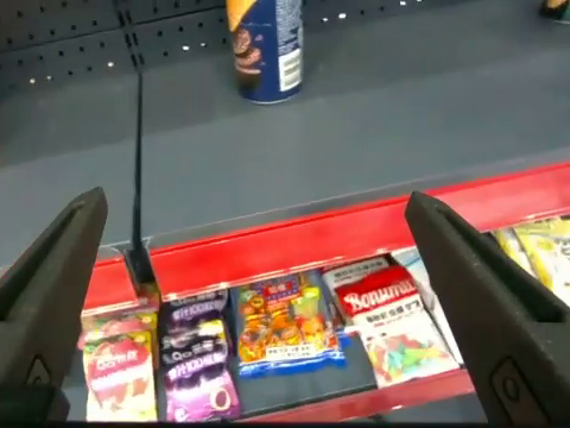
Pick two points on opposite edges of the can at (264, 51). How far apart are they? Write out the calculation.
Actual size: about 6.2 cm
Edges: (233, 51), (301, 51)
Size in the image = 301 - 233 = 68 px
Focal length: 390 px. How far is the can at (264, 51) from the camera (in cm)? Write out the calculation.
Distance from the camera = focal length * actual size / size in the image = 390 * 6.2 / 68 = 35.6 cm
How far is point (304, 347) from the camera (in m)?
0.598
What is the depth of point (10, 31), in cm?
43.3
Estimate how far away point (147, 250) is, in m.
0.272
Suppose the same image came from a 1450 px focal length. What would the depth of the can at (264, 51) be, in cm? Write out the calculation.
Distance from the camera = focal length * actual size / size in the image = 1450 * 6.2 / 68 = 132.2 cm
